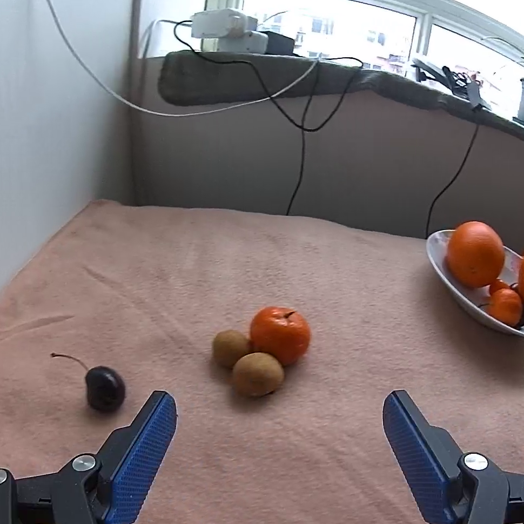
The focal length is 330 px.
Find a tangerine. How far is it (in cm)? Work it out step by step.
Position in the image: (281, 335)
Opposite edges: (252, 320), (308, 347)
Size in pixels = sqrt((308 - 252)^2 + (347 - 320)^2) = 62 px
Actual size ≈ 4.1 cm
Distance = focal length * actual size / size in pixels = 330 * 4.1 / 62 = 21.8 cm
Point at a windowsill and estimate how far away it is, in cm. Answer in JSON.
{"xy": [341, 78], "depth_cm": 38.2}
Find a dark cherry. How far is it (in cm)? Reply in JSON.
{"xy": [104, 387], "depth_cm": 16.9}
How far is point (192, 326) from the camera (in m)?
0.238
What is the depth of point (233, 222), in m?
0.355
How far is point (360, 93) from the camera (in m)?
0.394
